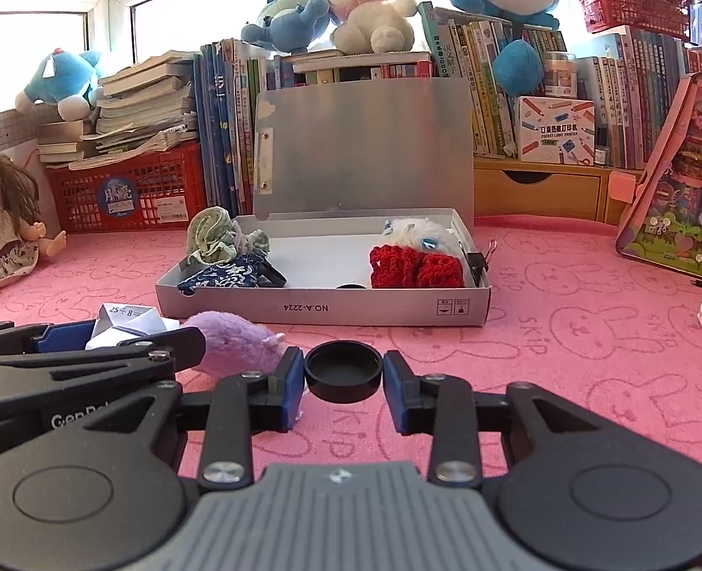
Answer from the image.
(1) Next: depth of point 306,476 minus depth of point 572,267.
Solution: approximately -35.4cm
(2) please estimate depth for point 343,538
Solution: approximately 4.5cm
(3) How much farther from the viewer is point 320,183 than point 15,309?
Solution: approximately 17.9cm
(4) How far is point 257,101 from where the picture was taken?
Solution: approximately 55.0cm
